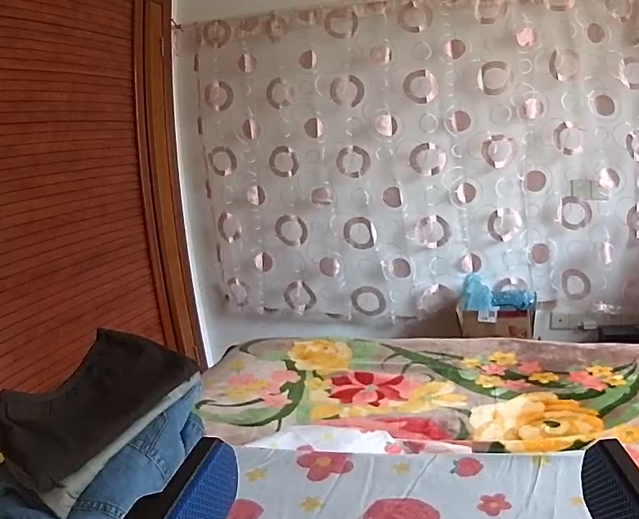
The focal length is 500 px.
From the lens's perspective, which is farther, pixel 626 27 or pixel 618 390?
pixel 626 27

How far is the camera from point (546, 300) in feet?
6.513

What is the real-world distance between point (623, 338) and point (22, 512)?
207.2 centimetres

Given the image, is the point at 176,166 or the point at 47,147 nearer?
the point at 47,147

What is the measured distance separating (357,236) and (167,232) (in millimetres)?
929

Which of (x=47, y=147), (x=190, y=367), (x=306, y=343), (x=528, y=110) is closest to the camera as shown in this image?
(x=190, y=367)

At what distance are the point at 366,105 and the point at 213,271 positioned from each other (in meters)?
1.041

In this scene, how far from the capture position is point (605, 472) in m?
0.089

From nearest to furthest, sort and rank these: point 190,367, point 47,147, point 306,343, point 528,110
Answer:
point 190,367, point 47,147, point 306,343, point 528,110

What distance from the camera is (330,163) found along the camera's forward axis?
2.144m

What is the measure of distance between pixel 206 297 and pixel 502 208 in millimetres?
1429

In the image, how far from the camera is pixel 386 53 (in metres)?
1.979

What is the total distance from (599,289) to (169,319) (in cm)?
165.7

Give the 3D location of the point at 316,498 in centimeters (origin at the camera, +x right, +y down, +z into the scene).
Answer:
(-0.9, 23.7, 47.6)

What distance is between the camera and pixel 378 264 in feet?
7.159

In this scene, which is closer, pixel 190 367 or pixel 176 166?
pixel 190 367

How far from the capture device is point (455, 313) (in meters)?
2.130

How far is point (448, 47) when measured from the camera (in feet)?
6.246

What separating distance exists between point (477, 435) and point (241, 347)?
2.761ft

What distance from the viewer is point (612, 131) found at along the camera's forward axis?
176.6 cm

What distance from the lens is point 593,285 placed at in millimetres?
1907

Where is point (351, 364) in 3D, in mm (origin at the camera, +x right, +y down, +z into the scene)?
(88, 297, 1435)

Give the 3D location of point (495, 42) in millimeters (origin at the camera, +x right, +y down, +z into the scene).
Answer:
(664, -885, 1841)
